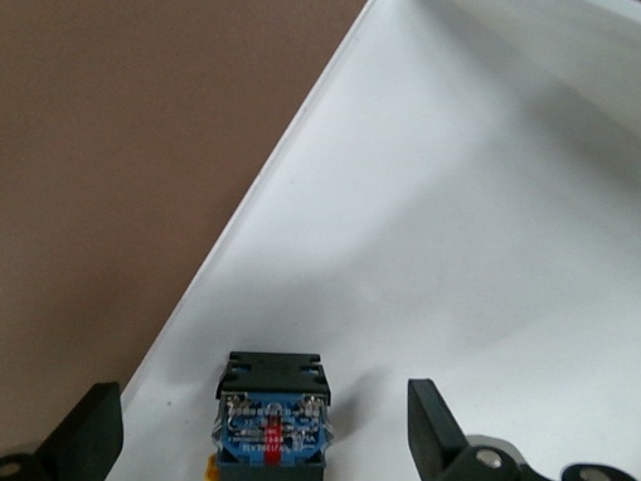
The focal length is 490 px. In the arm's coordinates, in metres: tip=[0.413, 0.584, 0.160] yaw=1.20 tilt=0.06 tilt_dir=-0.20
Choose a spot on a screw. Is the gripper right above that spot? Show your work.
Screw: pixel (597, 477)
Going straight down, the gripper lands at: (264, 389)
Error right in the image ≈ 0.069 m
Error up in the image ≈ 0.019 m (as if seen from straight overhead; perspective puts the point's pixel below the landing spot)
Image right, in the arm's axes = (cos(yaw), sin(yaw)) = (cos(1.20), sin(1.20)) = (0.362, 0.932)
Image up, in the arm's axes = (-sin(yaw), cos(yaw)) = (-0.932, 0.362)
Move = error right × image right + error up × image up = 0.069 × (0.362, 0.932) + 0.019 × (-0.932, 0.362) = (0.007, 0.071) m
Goal = tip + move = (0.413, 0.584) + (0.007, 0.071) = (0.420, 0.655) m
Distance to move = √(0.007² + 0.071²) = 0.071 m
Lined up (within 0.02 m)? 0.071 ≥ 0.02, so no
